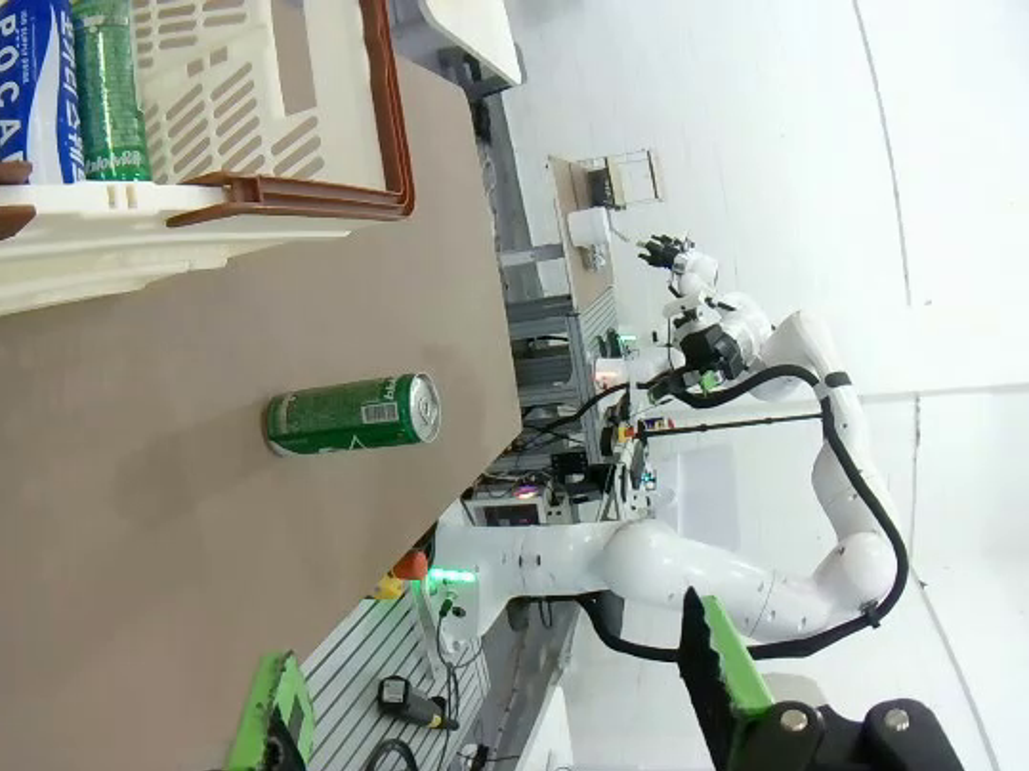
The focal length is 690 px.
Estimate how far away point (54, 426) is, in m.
0.350
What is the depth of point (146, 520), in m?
0.415
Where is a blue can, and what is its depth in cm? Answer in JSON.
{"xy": [27, 39], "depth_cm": 26.2}
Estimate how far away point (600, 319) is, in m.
2.859
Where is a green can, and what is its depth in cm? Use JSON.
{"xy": [398, 409], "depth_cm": 48.1}
